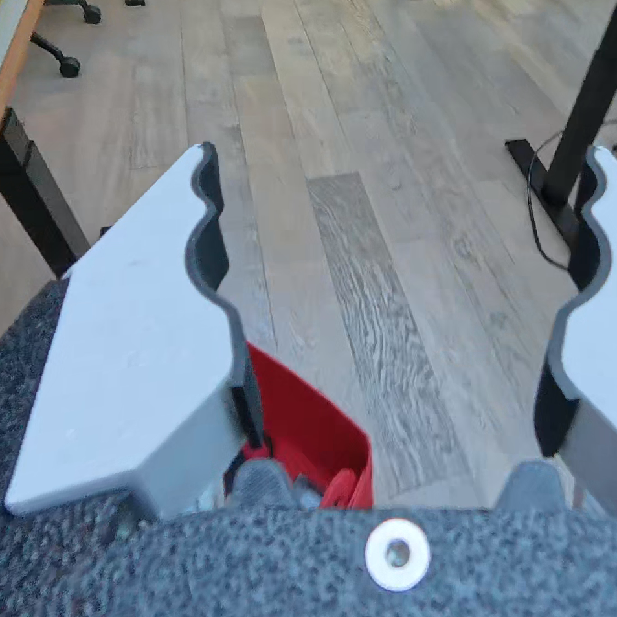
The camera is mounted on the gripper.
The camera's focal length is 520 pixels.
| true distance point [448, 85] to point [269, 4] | 0.9 m |
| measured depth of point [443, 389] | 1.2 m |
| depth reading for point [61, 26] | 2.1 m |
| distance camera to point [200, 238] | 0.1 m |
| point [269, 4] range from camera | 2.2 m |
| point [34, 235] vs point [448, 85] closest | point [34, 235] |
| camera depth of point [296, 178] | 1.6 m |
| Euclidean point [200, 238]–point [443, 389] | 1.2 m |
